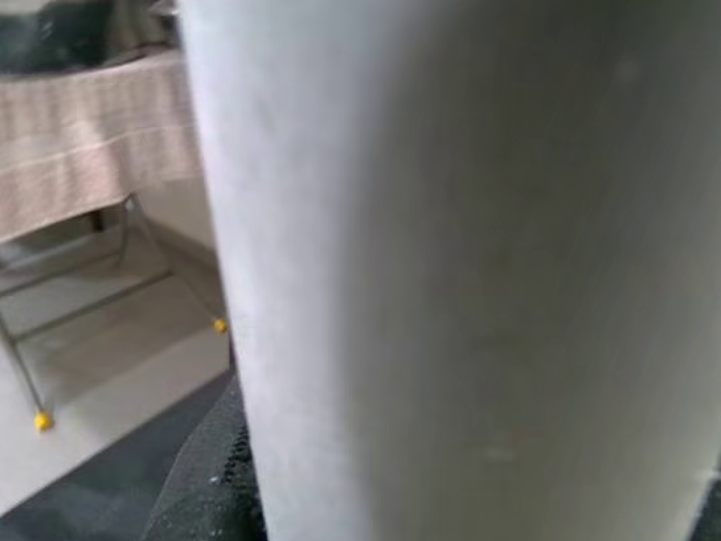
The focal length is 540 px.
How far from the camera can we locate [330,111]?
4.5 cm

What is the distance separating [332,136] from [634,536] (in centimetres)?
5.5

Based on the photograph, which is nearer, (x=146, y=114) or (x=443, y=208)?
(x=443, y=208)

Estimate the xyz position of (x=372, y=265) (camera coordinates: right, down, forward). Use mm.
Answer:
(1, 0, 48)

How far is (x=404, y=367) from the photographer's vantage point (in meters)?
0.050

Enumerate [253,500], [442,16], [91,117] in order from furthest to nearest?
[91,117] > [253,500] > [442,16]

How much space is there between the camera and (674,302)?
0.047 m

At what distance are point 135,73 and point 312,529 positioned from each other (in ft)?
3.024

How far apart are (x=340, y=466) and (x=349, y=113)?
36 mm

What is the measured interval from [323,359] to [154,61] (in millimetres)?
972

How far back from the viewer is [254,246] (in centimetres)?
5.4

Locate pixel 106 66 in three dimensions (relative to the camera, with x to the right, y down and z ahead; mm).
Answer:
(-394, -317, 840)

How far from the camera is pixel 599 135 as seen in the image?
1.64 inches

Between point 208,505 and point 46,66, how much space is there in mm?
885

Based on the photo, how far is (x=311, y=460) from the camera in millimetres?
59

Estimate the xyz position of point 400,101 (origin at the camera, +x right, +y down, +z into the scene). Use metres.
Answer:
(0.003, -0.014, 0.043)

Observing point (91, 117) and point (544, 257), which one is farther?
point (91, 117)

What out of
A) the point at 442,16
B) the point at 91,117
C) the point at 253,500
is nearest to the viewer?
the point at 442,16

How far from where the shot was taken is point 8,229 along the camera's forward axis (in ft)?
2.618

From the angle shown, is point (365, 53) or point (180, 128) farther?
point (180, 128)

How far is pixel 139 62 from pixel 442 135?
972 millimetres

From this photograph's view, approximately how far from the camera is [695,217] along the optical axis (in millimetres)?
45

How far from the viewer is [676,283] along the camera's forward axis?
46mm
